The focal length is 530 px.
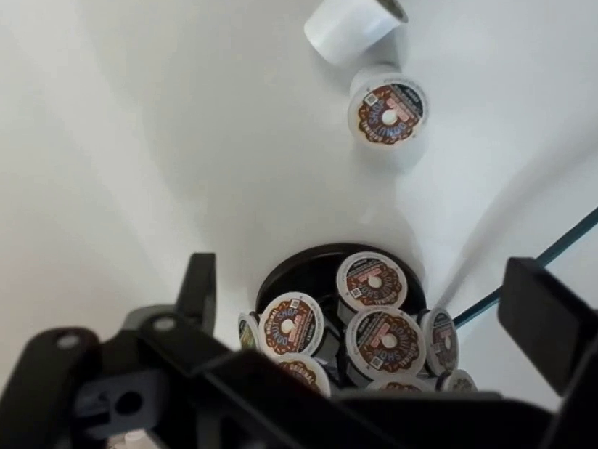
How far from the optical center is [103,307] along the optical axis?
1.557 feet

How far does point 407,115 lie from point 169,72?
160mm

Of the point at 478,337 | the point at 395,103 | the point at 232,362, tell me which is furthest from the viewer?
the point at 478,337

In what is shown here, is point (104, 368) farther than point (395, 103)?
No

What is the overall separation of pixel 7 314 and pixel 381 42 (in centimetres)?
40.2

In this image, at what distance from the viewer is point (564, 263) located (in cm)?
45.6

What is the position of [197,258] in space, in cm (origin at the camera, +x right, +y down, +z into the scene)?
(-2.8, 0.9, 14.6)

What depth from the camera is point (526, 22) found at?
0.348 m

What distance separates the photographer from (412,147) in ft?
1.287

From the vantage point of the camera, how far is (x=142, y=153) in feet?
1.272

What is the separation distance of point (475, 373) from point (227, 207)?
0.977 ft

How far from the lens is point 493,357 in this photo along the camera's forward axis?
0.519 meters

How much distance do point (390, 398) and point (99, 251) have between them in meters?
0.387

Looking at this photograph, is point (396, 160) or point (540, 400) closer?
point (396, 160)

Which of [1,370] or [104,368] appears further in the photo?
[1,370]

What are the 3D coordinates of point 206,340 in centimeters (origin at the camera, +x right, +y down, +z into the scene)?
(-1.9, 2.4, 10.9)

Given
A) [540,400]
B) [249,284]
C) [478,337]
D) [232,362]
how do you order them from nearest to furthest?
[232,362], [249,284], [478,337], [540,400]

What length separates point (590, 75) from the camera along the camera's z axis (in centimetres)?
36.9

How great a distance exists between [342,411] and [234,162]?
0.326m

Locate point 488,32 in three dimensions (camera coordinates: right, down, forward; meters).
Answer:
(0.120, -0.123, 0.350)

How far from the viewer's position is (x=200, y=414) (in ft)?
0.314

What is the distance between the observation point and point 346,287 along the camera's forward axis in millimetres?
382

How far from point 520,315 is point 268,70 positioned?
0.834ft
